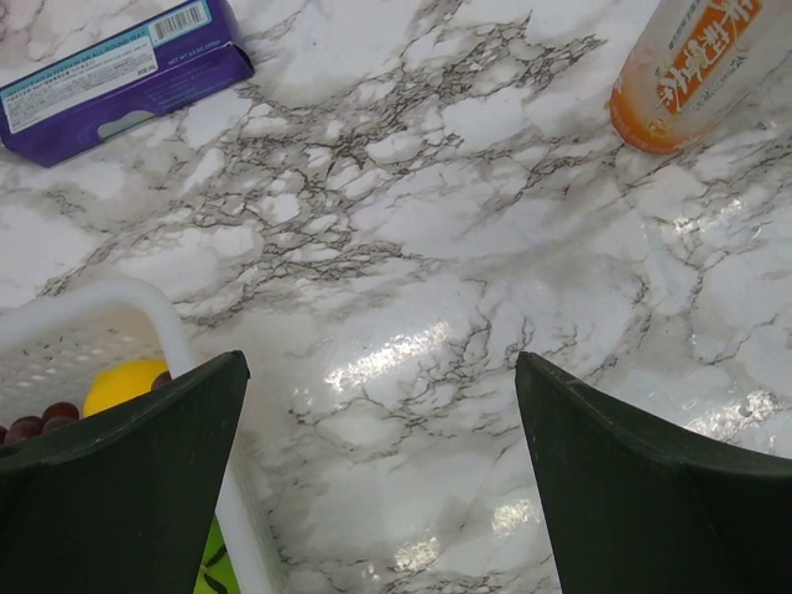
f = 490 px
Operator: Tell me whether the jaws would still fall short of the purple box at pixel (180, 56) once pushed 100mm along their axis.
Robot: Yes.
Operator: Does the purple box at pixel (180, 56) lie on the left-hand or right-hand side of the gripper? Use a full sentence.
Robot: In this image, the purple box at pixel (180, 56) sits on the gripper's left.
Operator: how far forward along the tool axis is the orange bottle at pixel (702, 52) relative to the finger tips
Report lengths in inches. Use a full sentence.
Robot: Along the gripper's pointing direction, the orange bottle at pixel (702, 52) lies ahead of the fingertips by 6.6in.
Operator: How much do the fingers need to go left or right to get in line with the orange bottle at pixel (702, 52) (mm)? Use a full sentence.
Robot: The side offset from the fingertips to the orange bottle at pixel (702, 52) works out to 157mm right.
